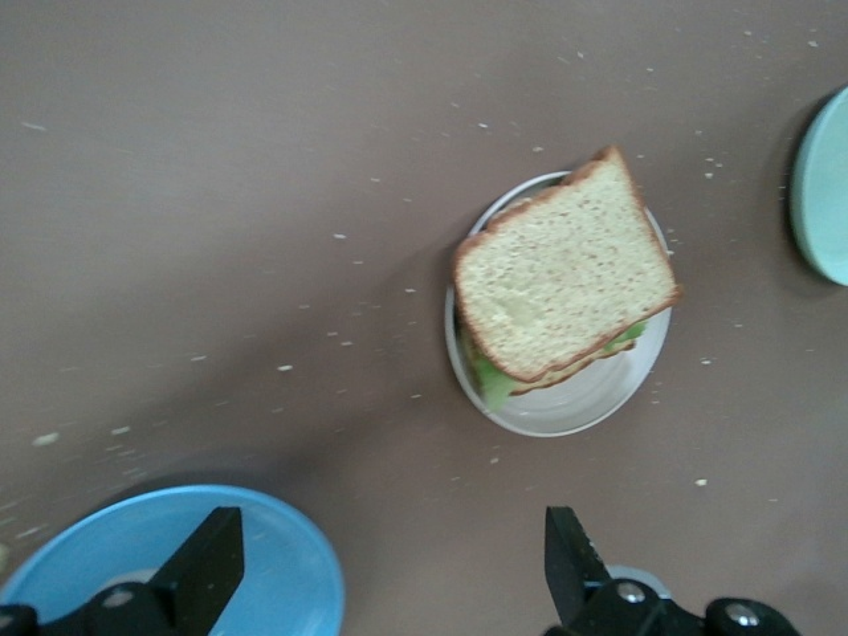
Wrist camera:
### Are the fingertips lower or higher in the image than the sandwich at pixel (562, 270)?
Lower.

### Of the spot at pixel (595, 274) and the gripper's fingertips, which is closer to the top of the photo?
The spot at pixel (595, 274).

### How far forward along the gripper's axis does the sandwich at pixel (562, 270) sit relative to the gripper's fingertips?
About 17.6 cm.

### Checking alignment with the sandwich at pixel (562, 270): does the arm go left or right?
Right.

